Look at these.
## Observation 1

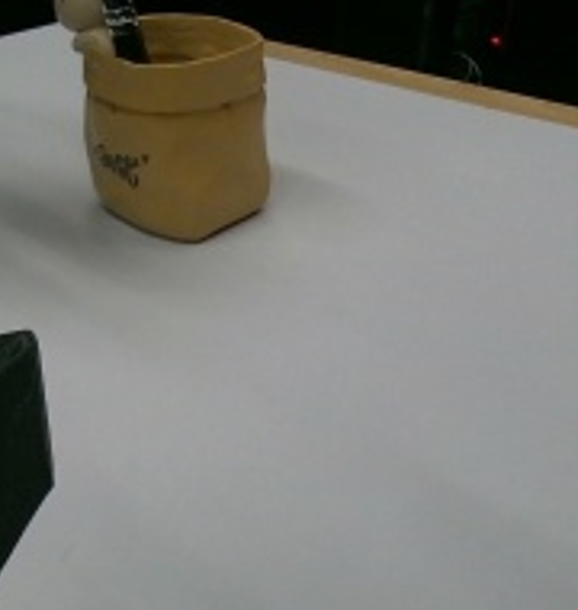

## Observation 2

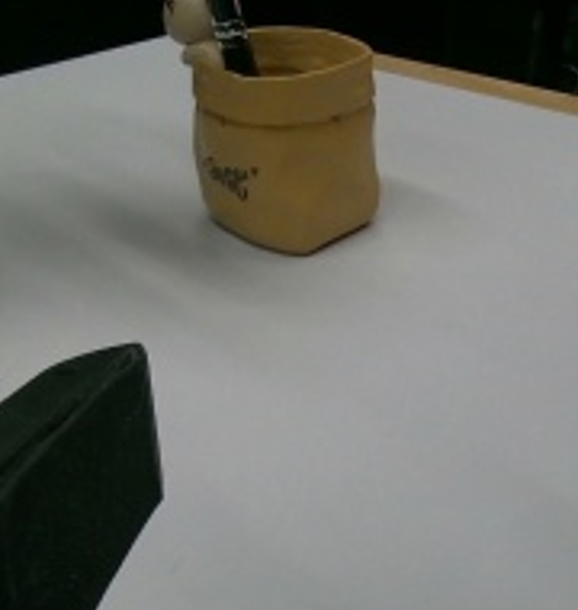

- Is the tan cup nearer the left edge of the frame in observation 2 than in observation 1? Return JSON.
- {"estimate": "no"}
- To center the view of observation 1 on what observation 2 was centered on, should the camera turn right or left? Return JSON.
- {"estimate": "left"}
